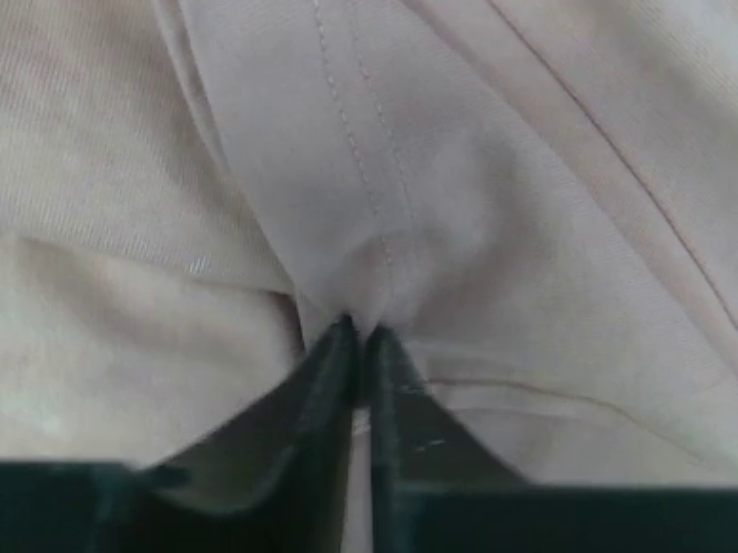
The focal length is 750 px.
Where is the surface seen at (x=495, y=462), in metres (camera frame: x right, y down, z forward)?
(0.014, 0.021, 0.083)

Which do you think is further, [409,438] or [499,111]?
[499,111]

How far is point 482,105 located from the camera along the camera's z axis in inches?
5.56

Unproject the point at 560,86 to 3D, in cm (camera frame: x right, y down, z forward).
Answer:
(3.7, -3.7, 14.4)

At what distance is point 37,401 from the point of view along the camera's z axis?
14.9 centimetres

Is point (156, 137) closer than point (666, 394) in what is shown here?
Yes

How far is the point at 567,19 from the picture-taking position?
0.456 ft

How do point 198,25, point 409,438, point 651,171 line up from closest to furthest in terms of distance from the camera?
point 409,438 → point 198,25 → point 651,171

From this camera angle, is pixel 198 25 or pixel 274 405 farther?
pixel 198 25

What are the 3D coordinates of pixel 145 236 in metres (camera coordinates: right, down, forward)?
(-0.041, -0.007, 0.138)

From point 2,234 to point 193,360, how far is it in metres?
0.043

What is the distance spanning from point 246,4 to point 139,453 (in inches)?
3.61

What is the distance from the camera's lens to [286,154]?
137 millimetres

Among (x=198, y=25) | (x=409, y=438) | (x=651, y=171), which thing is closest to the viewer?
(x=409, y=438)

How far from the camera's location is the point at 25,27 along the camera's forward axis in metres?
0.123

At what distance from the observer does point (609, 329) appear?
15.4 cm

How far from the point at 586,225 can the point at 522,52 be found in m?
0.037

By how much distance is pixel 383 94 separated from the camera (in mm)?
137

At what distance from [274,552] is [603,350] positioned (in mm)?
117

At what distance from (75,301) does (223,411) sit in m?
0.037

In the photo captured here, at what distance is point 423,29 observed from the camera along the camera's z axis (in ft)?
0.443

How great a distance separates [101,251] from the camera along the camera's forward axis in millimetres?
139

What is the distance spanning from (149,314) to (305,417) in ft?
0.212
